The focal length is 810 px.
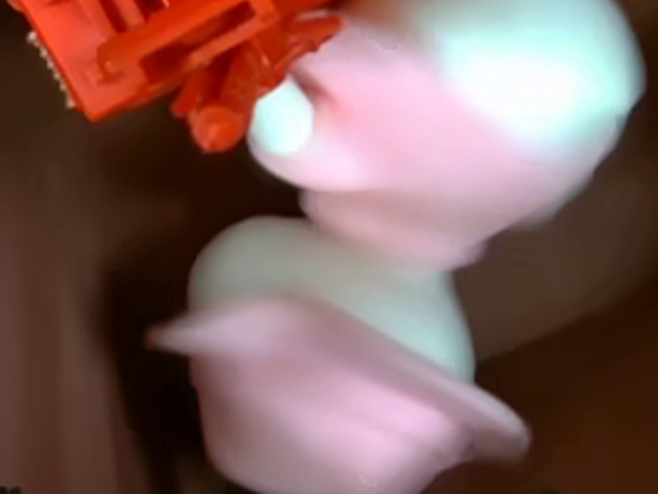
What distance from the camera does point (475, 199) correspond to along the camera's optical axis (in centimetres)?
12.8

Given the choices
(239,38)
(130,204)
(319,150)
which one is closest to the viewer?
(239,38)

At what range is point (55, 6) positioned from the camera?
95mm

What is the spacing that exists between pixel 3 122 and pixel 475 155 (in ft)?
0.291

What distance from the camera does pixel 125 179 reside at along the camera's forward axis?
17.0 centimetres

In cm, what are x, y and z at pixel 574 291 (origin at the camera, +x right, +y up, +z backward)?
(5.4, -1.0, -18.2)

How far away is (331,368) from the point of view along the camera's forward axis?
0.133 metres

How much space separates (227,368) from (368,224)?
1.35 inches

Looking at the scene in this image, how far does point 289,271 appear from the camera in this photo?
0.136m

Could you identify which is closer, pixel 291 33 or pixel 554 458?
pixel 291 33

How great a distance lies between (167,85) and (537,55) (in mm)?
55

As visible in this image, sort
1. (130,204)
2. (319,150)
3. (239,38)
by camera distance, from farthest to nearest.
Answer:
(130,204) → (319,150) → (239,38)

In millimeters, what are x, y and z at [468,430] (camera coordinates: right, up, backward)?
(23, -31, -136)

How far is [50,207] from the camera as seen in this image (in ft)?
0.509

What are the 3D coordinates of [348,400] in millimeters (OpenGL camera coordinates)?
(3, -26, -135)

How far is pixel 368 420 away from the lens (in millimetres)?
136

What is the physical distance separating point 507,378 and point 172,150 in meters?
0.086

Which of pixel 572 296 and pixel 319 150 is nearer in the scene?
pixel 319 150

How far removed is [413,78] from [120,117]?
2.89 inches

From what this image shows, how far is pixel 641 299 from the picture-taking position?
178 mm

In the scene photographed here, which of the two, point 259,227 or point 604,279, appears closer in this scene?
point 259,227

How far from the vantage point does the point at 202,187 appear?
0.171 meters
